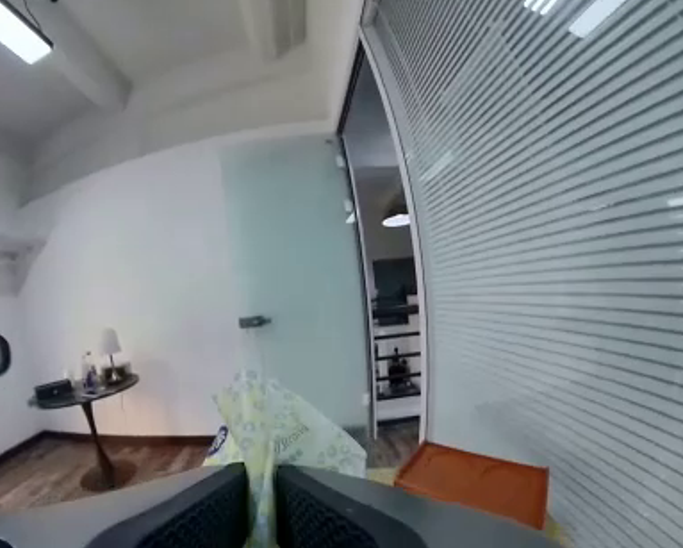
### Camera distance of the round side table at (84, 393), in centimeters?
About 100.7cm

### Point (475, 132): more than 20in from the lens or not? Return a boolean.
True

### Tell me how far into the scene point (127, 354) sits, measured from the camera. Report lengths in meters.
About 1.598m

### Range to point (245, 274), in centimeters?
About 180.6cm

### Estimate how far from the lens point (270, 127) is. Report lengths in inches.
About 76.9in

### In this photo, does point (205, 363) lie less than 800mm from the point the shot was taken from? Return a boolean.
False

